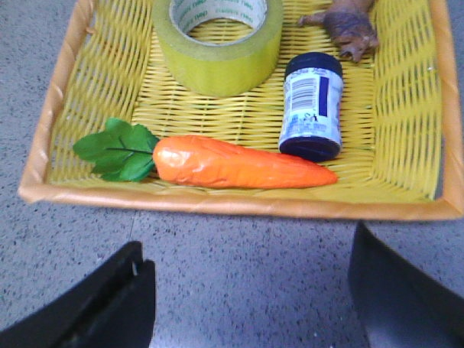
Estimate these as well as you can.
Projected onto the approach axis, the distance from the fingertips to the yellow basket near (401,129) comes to 18.9 cm.
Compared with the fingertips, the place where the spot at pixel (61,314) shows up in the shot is lower.
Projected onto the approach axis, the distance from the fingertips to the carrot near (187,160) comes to 15.9 cm.
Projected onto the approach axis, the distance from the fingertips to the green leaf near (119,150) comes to 16.2 cm.
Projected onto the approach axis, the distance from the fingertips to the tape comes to 21.3 cm.
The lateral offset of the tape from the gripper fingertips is 1.6 cm to the left.
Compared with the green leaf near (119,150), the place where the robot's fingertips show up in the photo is lower.
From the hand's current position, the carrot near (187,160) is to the left.
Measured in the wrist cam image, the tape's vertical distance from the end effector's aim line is 3.5 cm up.
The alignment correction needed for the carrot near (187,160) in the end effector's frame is 4.4 cm to the left and 2.4 cm down.
